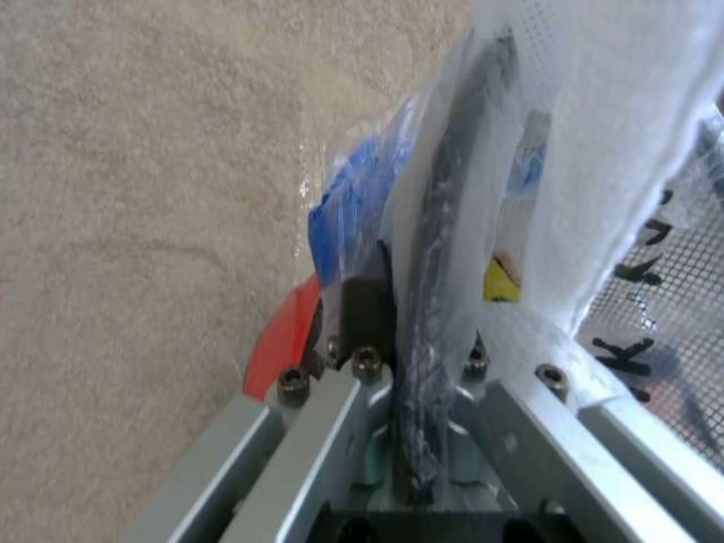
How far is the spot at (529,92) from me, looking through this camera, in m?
0.100 meters.
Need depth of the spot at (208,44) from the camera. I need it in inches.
16.1 inches.
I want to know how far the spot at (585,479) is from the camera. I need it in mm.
63 millimeters.
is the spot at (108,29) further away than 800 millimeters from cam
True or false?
False.
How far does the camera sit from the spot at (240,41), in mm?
432 millimeters.
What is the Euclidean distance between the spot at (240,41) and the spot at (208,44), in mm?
38 millimeters.
